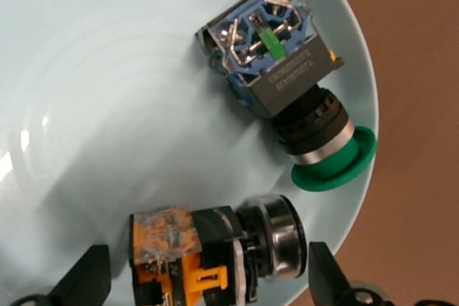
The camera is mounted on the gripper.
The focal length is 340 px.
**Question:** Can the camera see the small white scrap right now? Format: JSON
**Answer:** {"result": false}

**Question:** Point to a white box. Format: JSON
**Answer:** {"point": null}

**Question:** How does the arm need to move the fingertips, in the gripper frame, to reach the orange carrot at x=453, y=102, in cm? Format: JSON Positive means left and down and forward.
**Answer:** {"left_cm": null, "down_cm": null, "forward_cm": null}

**Question:** Find the green-and-blue switch. Give the pixel, then the depth in cm. Format: JSON
**Answer:** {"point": [277, 54], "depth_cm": 11.7}

